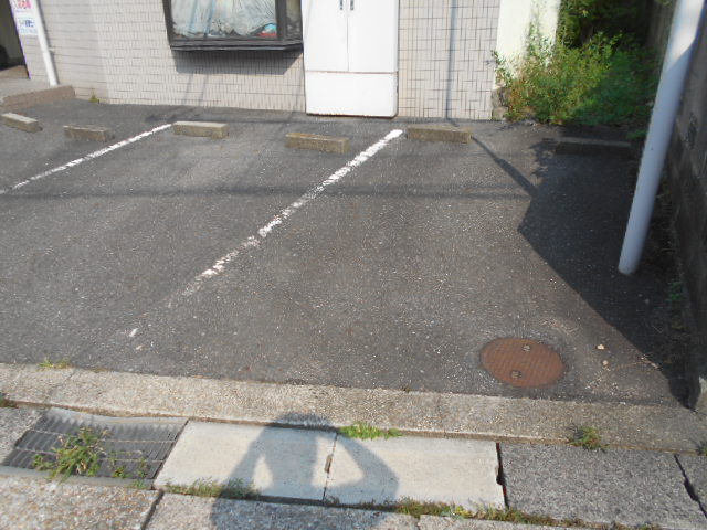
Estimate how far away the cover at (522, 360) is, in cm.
226.0
